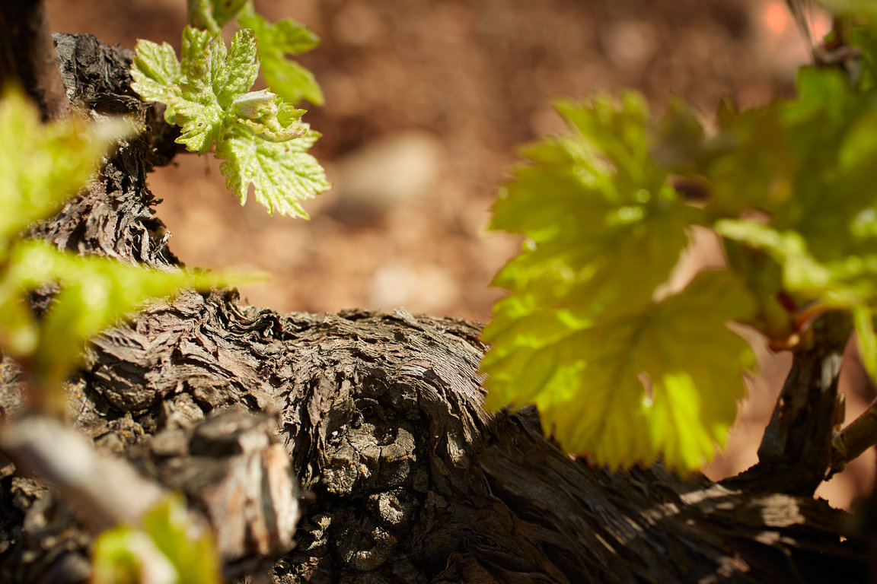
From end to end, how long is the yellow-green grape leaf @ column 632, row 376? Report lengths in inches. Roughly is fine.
2 inches
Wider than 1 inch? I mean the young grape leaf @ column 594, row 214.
yes
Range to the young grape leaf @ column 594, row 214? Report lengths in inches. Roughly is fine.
5 inches
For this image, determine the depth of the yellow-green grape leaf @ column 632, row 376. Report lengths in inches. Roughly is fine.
5 inches
